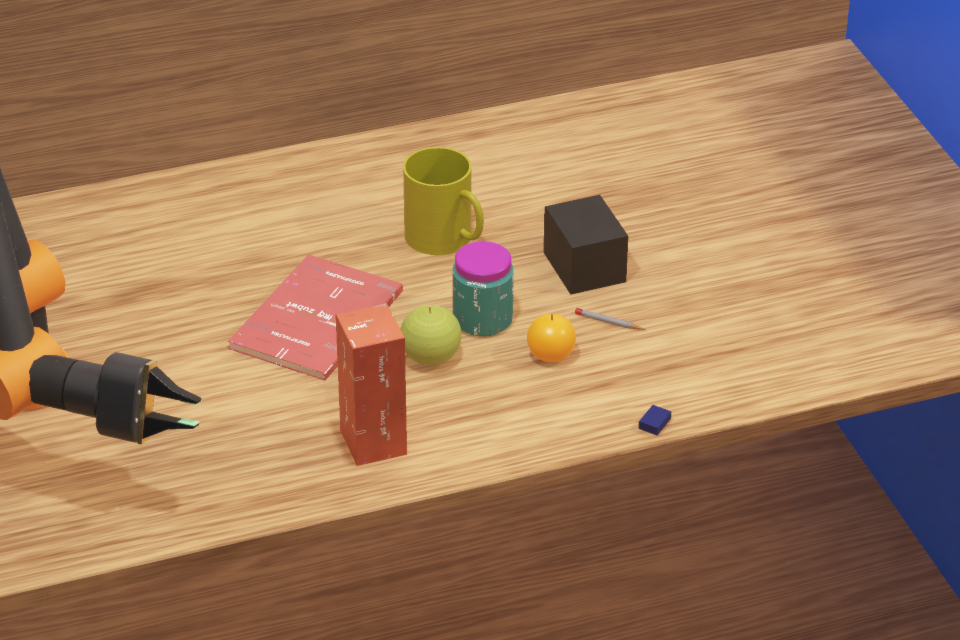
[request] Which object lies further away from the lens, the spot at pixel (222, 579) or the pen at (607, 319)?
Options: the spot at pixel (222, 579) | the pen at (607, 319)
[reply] the spot at pixel (222, 579)
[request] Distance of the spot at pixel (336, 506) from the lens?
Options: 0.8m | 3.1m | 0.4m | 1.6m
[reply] 3.1m
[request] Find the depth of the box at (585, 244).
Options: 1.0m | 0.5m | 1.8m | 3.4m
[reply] 3.4m
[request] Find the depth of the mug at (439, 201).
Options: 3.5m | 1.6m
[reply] 3.5m
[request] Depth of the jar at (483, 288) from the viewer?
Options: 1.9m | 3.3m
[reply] 3.3m
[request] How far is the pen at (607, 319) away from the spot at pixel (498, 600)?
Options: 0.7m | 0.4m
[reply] 0.7m
